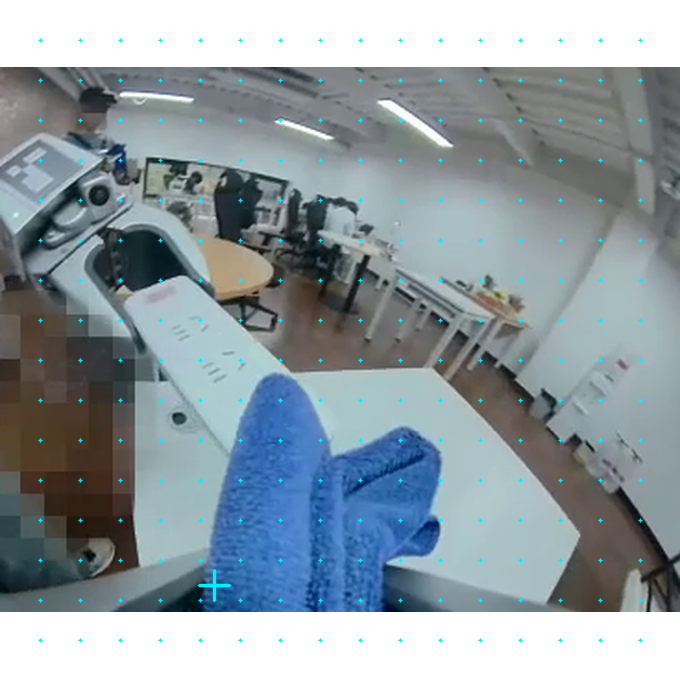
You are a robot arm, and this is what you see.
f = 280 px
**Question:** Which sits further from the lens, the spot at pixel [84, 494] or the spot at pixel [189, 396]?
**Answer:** the spot at pixel [84, 494]

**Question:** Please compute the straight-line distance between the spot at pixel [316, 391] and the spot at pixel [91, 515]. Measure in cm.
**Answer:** 91.7 cm

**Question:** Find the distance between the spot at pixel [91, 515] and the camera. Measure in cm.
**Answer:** 57.8 cm

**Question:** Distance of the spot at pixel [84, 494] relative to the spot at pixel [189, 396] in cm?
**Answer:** 110.7 cm

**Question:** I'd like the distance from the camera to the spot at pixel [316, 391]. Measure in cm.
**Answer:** 53.4 cm

